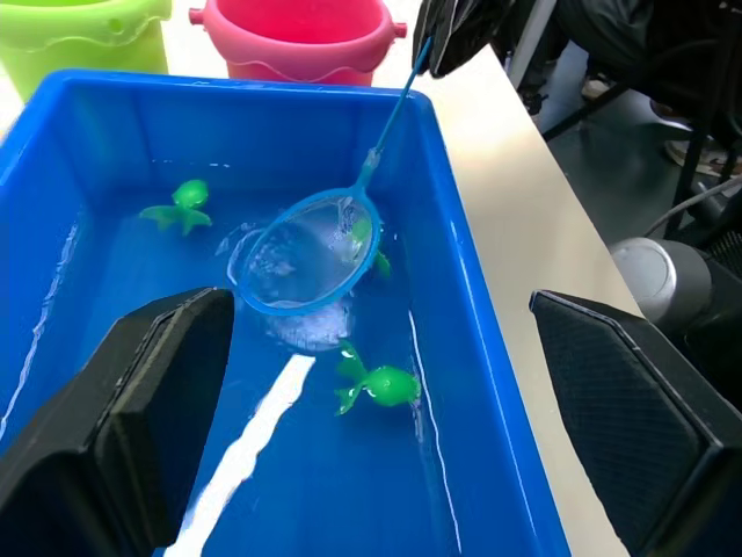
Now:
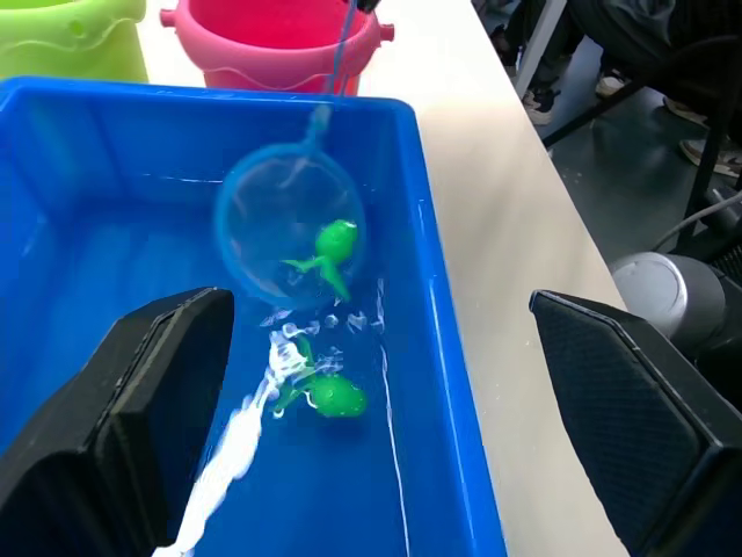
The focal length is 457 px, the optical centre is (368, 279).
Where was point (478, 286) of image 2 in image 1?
[486, 265]
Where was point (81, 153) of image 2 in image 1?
[119, 141]
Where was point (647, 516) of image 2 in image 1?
on the gripper
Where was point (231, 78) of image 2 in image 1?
[259, 71]
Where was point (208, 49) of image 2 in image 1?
[237, 44]
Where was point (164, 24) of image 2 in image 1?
[192, 22]
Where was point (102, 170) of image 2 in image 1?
[137, 157]
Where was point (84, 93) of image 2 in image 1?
[125, 84]
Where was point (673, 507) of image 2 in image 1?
on the gripper
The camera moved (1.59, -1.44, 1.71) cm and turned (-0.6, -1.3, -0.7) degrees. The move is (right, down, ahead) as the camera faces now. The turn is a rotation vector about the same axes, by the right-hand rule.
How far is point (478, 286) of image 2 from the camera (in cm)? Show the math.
Same point in image 1: (486, 265)
Lens distortion: small
With the camera's turn undone = (486, 265) rotated by (0.6, 1.3, 0.7) degrees = (497, 262)
Parallax in y = 262 - 286 = -24 px
Pixels from centre = 262 - 279 = -17 px
Depth = (focal length * move down - pixels from centre * move ahead) / parallax = (457 * (-1.44) - (-17) * 1.71) / (-24) = (-658.08 - (-29.07)) / (-24) = -629.01 / (-24) = 26.2 cm
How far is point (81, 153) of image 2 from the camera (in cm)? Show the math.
Same point in image 1: (119, 141)
Lens distortion: small
With the camera's turn undone = (119, 141) rotated by (0.6, 1.3, 0.7) degrees = (133, 134)
Parallax in x = 133 - 81 = 52 px
Pixels from centre = 133 - 368 = -235 px
Depth = (focal length * move right - pixels from centre * move ahead) / parallax = (457 * 1.59 - (-235) * 1.71) / 52 = (726.63 - (-401.85)) / 52 = 1128.48 / 52 = 21.7 cm
